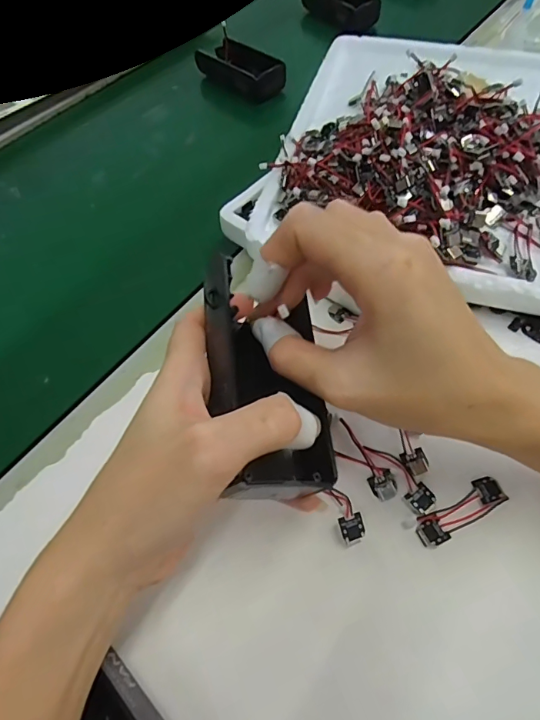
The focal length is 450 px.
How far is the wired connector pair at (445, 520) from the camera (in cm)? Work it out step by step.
Opposite edges: (419, 538), (499, 485)
Real span: about 4.7 cm
Span in the image = sqrt((499 - 419)^2 + (538 - 485)^2) = 96 px
Distance = focal length * real span / span in the image = 450 * 4.7 / 96 = 22.0 cm
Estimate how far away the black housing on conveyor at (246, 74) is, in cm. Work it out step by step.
Opposite edges: (196, 50), (283, 88)
Real span: about 10.6 cm
Span in the image = sqrt((283 - 196)^2 + (88 - 50)^2) = 95 px
Distance = focal length * real span / span in the image = 450 * 10.6 / 95 = 50.2 cm
